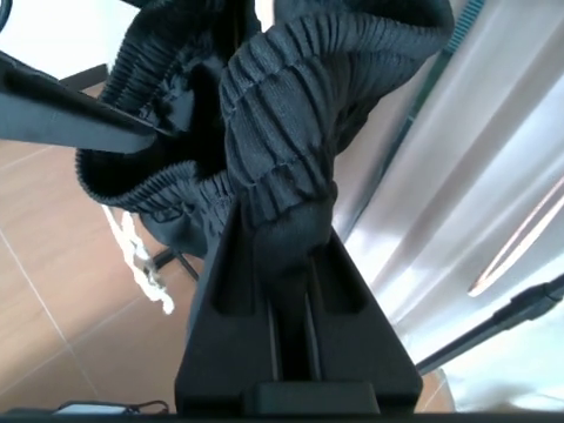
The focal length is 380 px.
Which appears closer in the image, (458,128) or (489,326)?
(489,326)

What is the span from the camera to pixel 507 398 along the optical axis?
0.977m

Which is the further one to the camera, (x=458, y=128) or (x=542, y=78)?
(x=458, y=128)

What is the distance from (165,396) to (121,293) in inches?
13.06

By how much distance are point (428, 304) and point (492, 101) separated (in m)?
0.591

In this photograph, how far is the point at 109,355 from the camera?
1.016 meters

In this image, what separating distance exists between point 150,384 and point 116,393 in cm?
9.0

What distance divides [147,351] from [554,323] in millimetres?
968

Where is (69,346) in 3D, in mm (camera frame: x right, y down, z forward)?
(-598, 380, 1010)

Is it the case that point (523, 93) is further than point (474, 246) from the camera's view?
No

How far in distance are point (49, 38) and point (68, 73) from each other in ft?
0.589

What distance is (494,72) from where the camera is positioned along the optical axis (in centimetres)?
63.7

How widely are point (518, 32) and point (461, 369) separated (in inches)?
34.24

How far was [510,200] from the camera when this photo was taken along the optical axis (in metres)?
0.756

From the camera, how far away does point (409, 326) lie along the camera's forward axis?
3.846ft

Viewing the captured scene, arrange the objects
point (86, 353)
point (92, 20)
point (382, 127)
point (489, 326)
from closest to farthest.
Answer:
point (489, 326) → point (382, 127) → point (86, 353) → point (92, 20)

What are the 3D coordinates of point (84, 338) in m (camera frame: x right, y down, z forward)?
(-0.565, 0.364, 1.026)

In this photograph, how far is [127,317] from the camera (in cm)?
108.4

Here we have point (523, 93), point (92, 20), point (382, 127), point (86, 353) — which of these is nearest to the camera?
point (523, 93)

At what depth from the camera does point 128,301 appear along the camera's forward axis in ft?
3.648

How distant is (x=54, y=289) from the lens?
3.556ft

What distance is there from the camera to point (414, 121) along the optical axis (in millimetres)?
757

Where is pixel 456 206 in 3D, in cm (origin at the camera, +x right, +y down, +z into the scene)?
(36.0, -1.1, 82.7)
